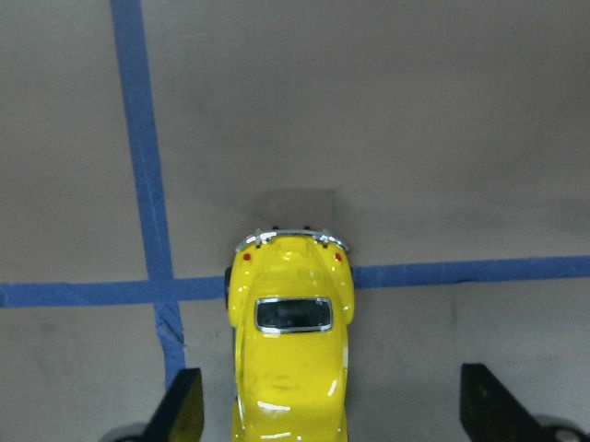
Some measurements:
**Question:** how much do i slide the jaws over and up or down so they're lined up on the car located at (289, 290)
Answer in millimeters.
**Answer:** 15 to the left; 35 up

